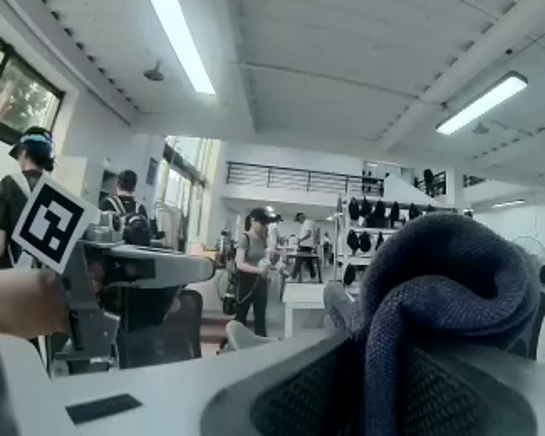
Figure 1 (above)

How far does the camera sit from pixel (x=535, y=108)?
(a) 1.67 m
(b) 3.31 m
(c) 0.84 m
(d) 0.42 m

(a)

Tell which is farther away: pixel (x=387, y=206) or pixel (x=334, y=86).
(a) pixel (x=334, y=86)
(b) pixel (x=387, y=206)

(b)

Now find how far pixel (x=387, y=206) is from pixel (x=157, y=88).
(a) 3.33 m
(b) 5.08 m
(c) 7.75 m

(a)

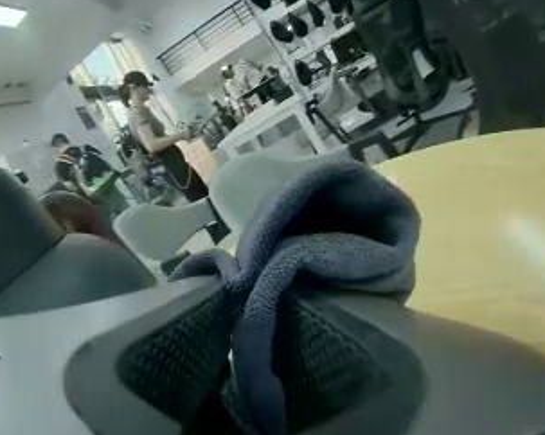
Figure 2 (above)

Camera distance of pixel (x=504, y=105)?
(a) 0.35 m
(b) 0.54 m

(b)

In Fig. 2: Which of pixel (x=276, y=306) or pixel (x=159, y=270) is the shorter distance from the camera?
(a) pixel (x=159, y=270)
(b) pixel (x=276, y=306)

(b)

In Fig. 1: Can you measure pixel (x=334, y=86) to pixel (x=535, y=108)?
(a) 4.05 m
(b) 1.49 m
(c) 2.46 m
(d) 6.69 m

(c)

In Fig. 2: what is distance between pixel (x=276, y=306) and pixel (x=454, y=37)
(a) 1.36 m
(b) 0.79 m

(b)

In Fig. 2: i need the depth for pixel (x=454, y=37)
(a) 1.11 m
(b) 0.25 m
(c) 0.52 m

(c)

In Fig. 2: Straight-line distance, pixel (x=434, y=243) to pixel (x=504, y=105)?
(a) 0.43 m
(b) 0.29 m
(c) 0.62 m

(c)

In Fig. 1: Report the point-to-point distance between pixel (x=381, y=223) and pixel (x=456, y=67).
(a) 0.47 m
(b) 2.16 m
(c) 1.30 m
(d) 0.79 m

(b)

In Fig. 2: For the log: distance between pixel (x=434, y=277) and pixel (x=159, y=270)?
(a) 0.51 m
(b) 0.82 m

(b)

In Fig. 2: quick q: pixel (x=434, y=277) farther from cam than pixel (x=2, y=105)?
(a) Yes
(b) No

(b)

